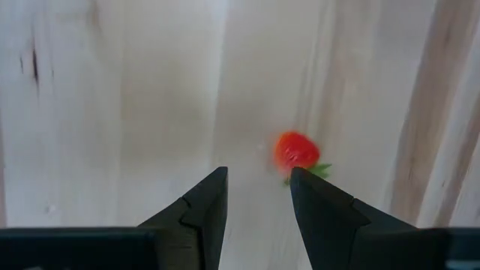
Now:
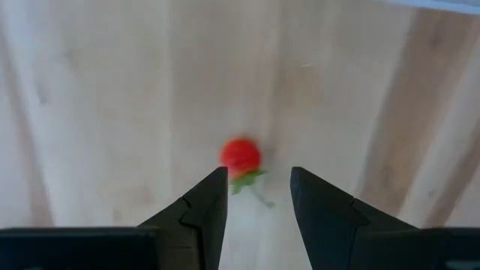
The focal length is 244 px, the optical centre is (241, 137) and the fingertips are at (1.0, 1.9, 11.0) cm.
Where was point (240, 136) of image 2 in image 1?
[292, 129]
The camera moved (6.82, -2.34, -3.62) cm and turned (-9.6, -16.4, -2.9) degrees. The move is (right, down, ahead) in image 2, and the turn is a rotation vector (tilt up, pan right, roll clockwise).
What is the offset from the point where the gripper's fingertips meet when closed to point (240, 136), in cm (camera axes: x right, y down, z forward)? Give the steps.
Same point in image 1: (292, 129)
Lens distortion: small
Without the rotation = (292, 129) rotated by (9.6, 16.4, 2.9) degrees = (375, 89)
Disparity in x = 375 - 240 = 135 px
Pixels from centre = 375 - 241 = 134 px
Depth = (focal length * move right - pixels from centre * move ahead) / disparity = (244 * 6.82 - 134 * (-3.62)) / 135 = (1664.08 - (-485.08)) / 135 = 2149.16 / 135 = 15.9 cm
Right of the camera = (x - centre x) * depth / focal length = (240 - 241) * 15.9 / 244 = -0.1 cm
Down from the camera = (y - centre y) * depth / focal length = (136 - 137) * 15.9 / 244 = -0.1 cm
From the fingertips = (right, down, depth) - fingertips = (-0.1, -0.1, 15.9) - (1.0, 1.9, 11.0) = (-1.1, -2.0, 4.9) cm
Is that point where the fingertips would close? no
